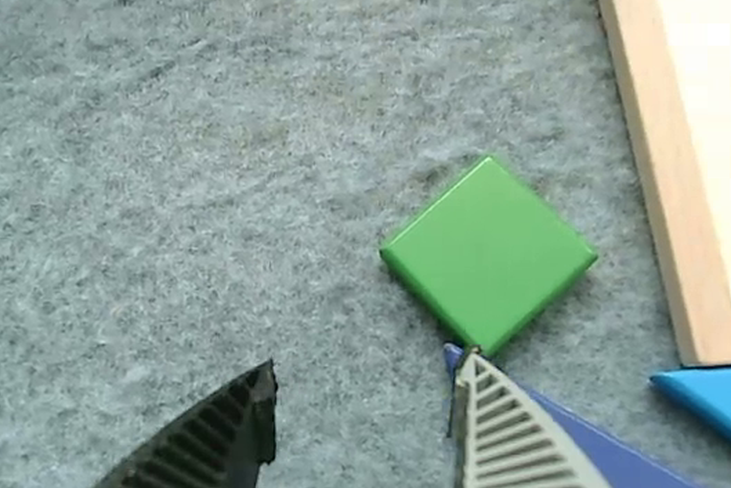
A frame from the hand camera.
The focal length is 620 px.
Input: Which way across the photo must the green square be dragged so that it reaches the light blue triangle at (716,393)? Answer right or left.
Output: right
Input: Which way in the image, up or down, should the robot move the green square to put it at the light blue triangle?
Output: down
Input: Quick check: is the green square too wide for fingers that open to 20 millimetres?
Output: yep
